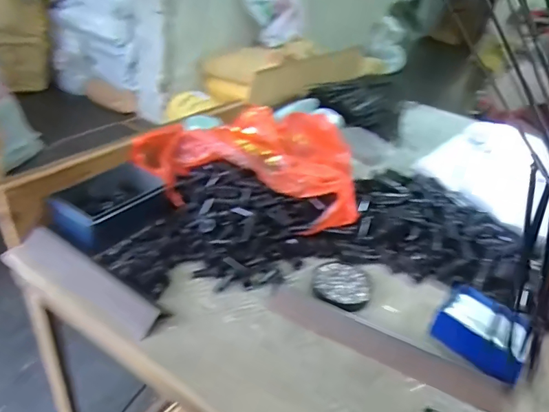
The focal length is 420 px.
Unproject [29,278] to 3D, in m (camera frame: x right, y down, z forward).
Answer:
(-0.338, 0.100, 0.575)

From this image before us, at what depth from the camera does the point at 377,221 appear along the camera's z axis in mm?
717

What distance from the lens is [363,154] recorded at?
1036mm

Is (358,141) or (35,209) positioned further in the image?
(358,141)

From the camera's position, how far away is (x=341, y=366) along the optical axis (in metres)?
0.48

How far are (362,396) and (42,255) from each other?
46.0 cm

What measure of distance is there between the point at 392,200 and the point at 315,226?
0.637 feet

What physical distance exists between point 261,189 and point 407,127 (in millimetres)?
784

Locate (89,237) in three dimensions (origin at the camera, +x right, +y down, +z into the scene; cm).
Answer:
(-25.8, 4.3, 57.9)

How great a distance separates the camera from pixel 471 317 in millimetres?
526

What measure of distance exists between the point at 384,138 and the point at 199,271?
73.8 cm

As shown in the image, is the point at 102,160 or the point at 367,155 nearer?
the point at 102,160

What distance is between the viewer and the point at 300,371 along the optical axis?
1.553 ft

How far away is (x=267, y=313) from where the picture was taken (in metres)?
0.54

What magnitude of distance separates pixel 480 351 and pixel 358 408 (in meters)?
0.18

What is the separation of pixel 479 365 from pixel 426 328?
7.4 cm

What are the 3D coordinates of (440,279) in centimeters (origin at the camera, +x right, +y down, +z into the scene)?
(26.1, 11.5, 65.3)

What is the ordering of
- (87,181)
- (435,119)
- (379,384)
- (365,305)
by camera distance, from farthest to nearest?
(435,119), (87,181), (365,305), (379,384)

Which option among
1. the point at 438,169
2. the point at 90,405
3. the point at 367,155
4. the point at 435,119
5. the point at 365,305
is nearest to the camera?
the point at 365,305

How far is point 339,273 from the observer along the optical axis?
61.8 cm

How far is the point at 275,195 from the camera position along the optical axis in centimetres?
67.0

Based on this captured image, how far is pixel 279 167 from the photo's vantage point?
690 mm

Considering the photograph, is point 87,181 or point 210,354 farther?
point 87,181
